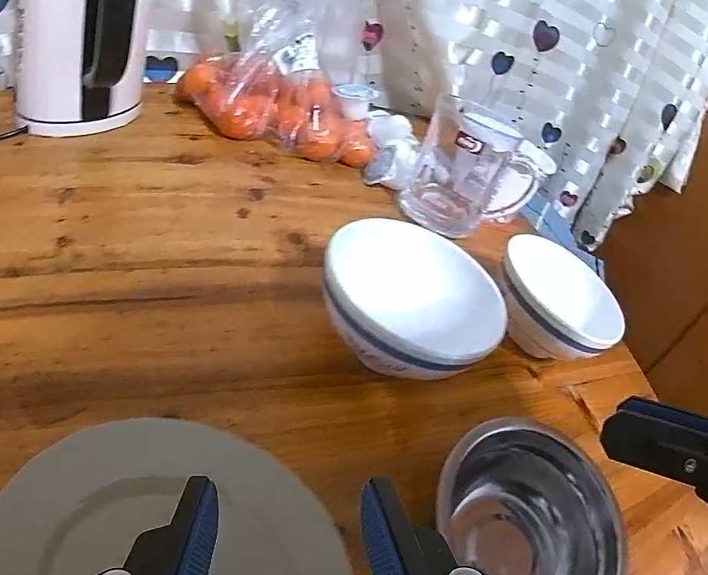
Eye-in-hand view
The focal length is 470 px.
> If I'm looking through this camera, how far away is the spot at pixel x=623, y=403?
The spot at pixel x=623, y=403 sits about 6.9 in away.
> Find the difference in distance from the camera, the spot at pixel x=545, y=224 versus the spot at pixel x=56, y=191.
About 22.6 in.
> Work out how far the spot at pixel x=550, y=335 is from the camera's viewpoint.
It's about 12.1 in away.
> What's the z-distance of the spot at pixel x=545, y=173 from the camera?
Its depth is about 18.0 in.
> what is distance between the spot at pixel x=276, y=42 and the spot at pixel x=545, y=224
About 26.0 in apart.
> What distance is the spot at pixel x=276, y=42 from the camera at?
Estimated at 16.8 in.
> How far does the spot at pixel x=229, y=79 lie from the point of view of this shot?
Somewhere near 17.4 in.
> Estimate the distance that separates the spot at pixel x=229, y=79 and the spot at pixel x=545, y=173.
Just about 13.1 in.
